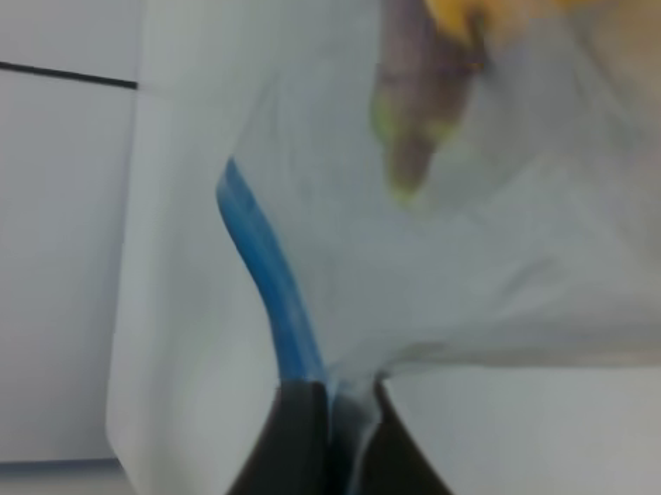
point column 408, row 442 z-depth (centimeters): 9.9
point column 571, row 113 range from camera (centimeters): 28.2
depth margin point column 632, row 220 over point column 364, row 398 (centimeters): 14.5
camera-to-point column 9, row 262 distance (centimeters): 79.3
point column 63, row 333 camera range (centimeters): 82.3
camera range to point column 492, row 241 (centimeters): 31.3
